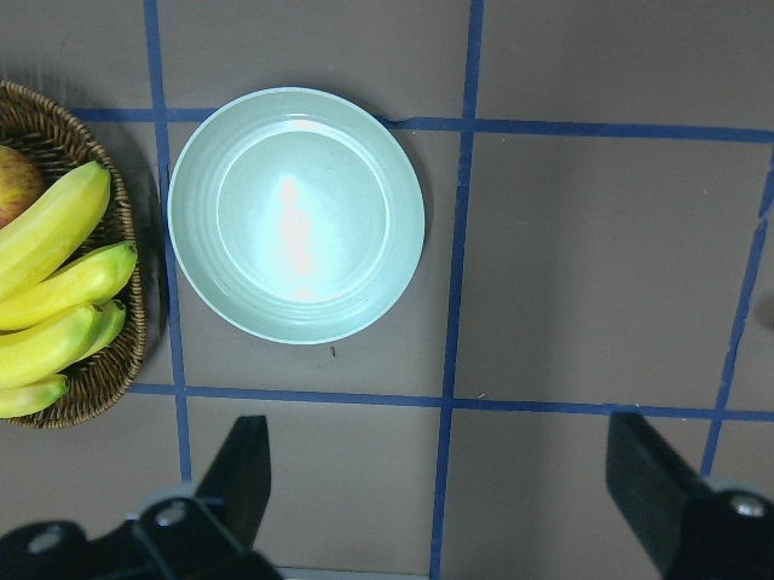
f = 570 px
Question: How far ahead of the fingertips, along the gripper's axis, is the pale mint plate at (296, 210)?
Answer: 30.3 centimeters

Question: Say whether I should move up or down, in my camera's view, to point at the pale mint plate.
Answer: up

Question: Tell me whether the pale mint plate sits left of the fingers.
Answer: yes

